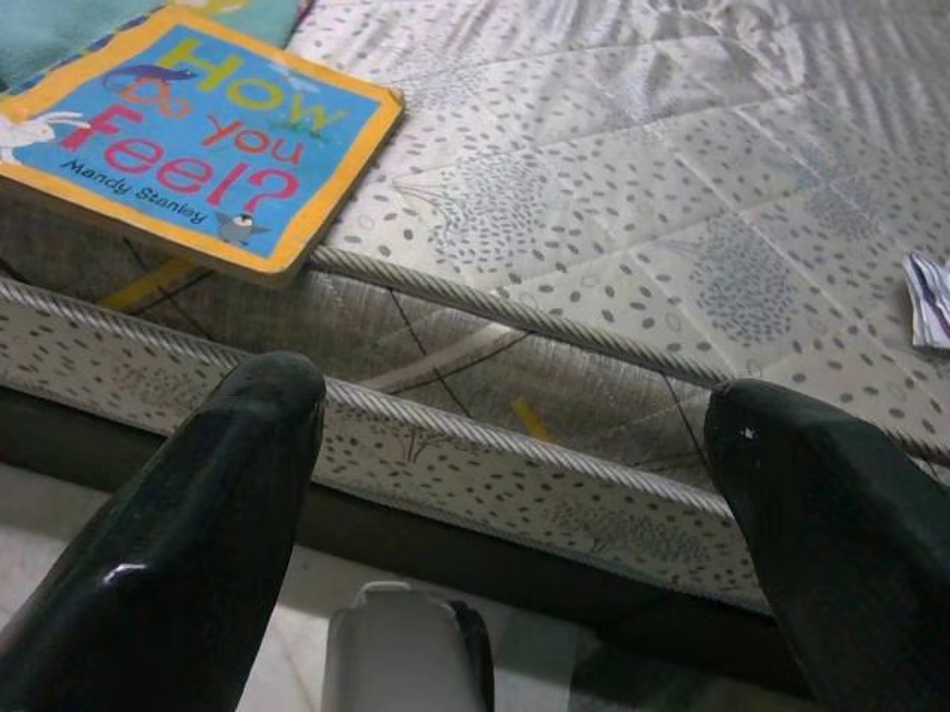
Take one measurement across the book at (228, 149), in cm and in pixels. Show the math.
True size ≈ 17.1 cm
Opposite edges: (35, 78), (347, 194)
Size in pixels = √((347 - 35)² + (194 - 78)²) = 333 px
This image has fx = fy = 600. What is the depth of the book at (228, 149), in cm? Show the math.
Depth = focal length × true size / size in pixels = 600 × 17.1 / 333 = 30.8 cm
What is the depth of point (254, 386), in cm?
8.1
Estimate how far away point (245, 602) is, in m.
0.069
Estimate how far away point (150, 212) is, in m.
0.273
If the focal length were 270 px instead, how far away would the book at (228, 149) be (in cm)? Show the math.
Depth = focal length × true size / size in pixels = 270 × 17.1 / 333 = 13.9 cm
